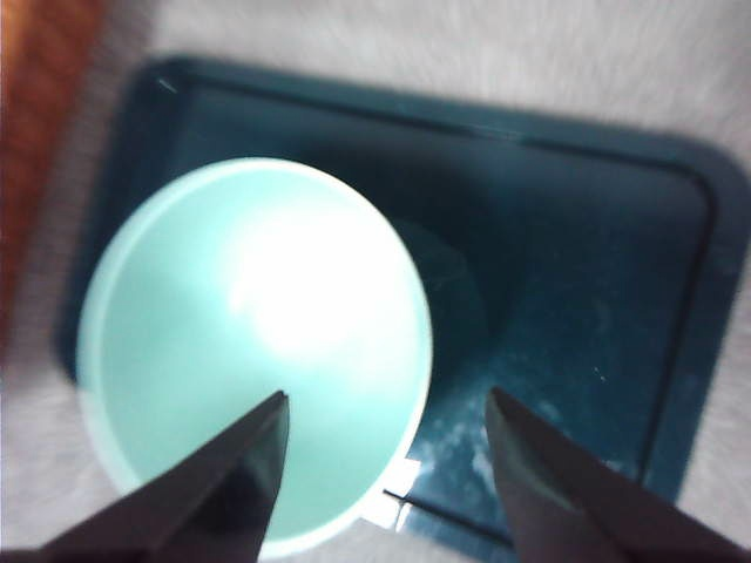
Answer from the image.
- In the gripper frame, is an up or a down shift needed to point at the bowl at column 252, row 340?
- down
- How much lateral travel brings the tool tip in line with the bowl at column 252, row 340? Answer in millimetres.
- left 57 millimetres
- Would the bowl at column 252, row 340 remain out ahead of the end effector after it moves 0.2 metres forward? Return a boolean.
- false
